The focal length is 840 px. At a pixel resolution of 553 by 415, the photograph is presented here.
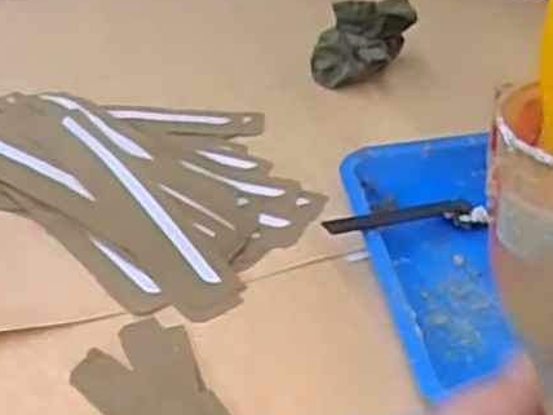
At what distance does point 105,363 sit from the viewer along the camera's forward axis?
535 mm

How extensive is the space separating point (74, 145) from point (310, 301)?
24.7cm

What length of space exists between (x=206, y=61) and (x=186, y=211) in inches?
21.30

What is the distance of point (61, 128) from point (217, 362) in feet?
0.916

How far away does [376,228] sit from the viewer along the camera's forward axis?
595mm

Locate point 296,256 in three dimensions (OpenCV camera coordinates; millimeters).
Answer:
(15, 36, 611)

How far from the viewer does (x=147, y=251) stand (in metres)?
0.613

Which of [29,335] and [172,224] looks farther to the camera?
[172,224]

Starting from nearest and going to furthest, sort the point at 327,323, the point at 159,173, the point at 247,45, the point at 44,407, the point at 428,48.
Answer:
the point at 44,407 < the point at 327,323 < the point at 159,173 < the point at 428,48 < the point at 247,45

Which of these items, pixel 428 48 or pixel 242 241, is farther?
pixel 428 48

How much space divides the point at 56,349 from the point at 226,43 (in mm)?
644

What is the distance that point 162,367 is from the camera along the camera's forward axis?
52.7 centimetres

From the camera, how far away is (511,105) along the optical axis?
1.800ft

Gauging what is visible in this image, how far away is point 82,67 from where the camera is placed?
1.093 metres

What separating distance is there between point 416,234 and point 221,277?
148mm

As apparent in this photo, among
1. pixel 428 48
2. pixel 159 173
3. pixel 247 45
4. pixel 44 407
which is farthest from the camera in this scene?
pixel 247 45

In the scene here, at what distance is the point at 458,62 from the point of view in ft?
2.691

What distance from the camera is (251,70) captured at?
3.723 ft

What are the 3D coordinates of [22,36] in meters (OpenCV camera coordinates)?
(-0.305, -0.204, 1.037)

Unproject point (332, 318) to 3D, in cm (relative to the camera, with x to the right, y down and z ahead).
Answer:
(3.9, 7.7, 57.6)

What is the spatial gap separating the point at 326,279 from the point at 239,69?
0.592 metres

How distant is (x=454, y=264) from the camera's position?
60.1 cm

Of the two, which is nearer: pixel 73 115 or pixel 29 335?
pixel 29 335
